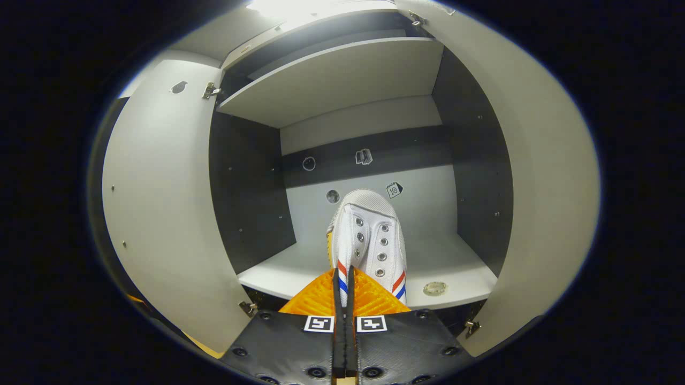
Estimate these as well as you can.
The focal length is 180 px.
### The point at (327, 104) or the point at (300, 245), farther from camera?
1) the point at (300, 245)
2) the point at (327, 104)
1) the point at (300, 245)

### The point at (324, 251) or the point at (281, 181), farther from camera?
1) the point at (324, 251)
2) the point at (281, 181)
2) the point at (281, 181)

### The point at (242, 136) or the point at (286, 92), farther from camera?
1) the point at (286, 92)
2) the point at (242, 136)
2) the point at (242, 136)

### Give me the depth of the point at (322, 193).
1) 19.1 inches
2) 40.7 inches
1) 19.1 inches

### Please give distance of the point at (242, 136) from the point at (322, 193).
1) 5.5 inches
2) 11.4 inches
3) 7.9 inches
2) 11.4 inches

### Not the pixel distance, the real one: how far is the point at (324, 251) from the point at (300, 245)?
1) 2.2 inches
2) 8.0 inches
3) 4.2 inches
3) 4.2 inches

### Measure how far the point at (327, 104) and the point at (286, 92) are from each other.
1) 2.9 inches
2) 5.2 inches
2) 5.2 inches

